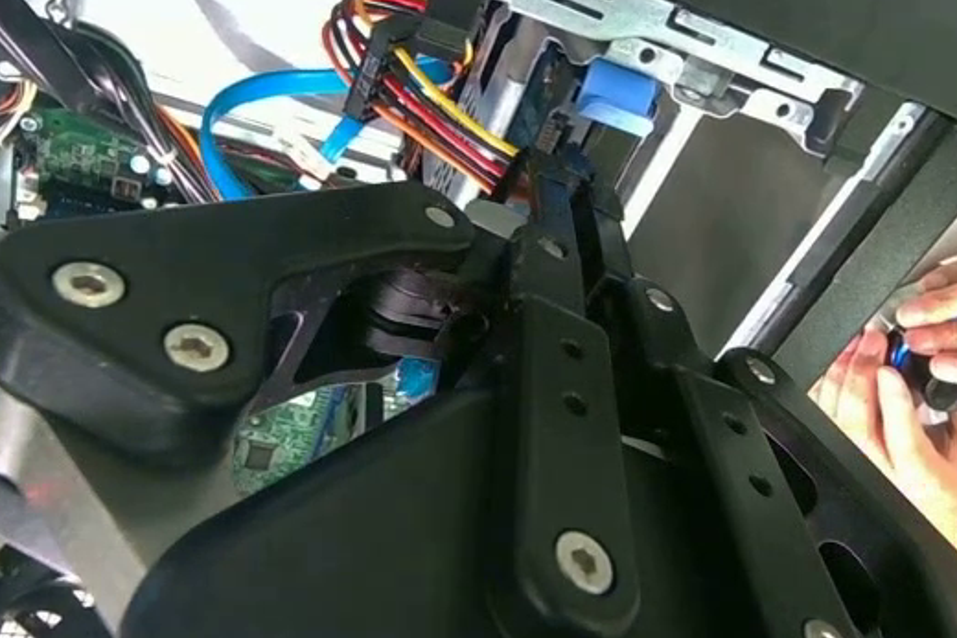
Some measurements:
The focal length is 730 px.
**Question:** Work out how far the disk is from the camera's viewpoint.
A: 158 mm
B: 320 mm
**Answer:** A

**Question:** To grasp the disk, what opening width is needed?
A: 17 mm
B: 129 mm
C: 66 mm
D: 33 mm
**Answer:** A

